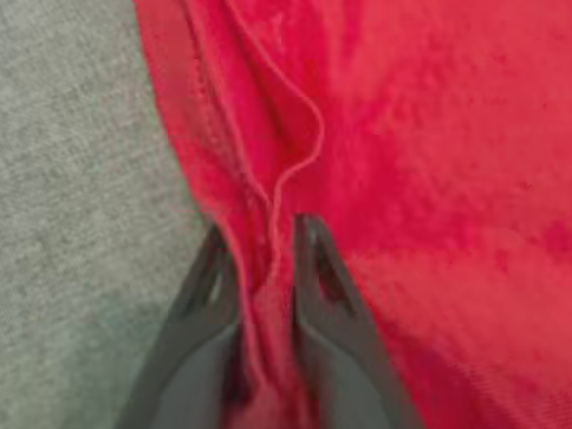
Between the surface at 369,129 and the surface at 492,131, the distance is 2.2 centimetres.
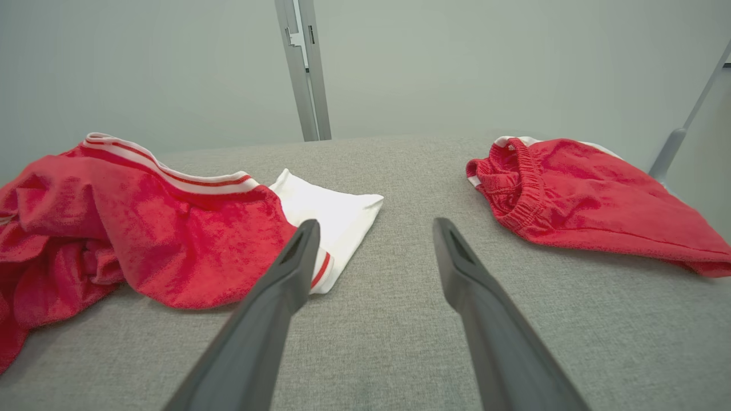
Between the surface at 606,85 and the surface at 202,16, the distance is 94.5 centimetres.
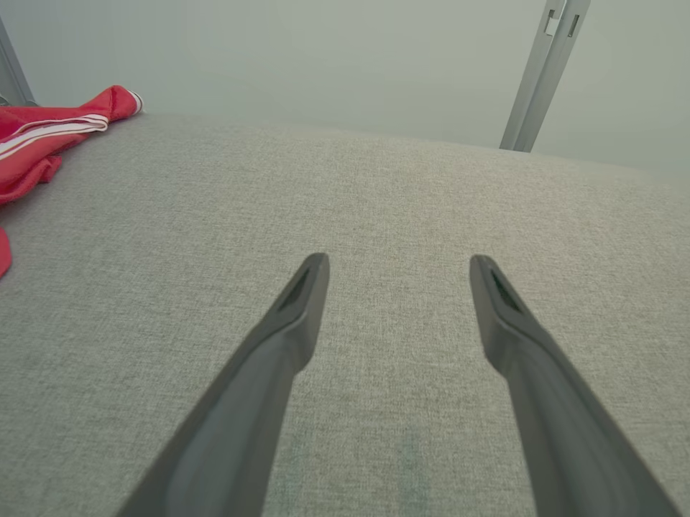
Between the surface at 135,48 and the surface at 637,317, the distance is 84.7 centimetres.
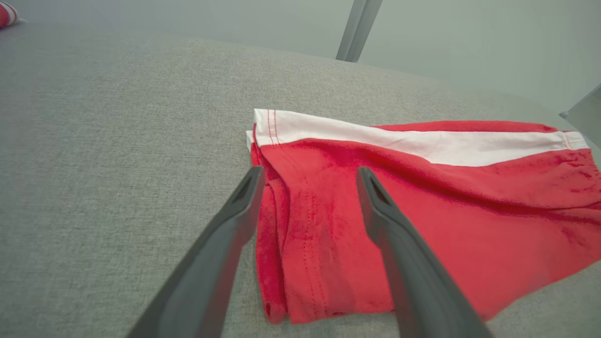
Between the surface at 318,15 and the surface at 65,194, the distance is 61.4 centimetres.
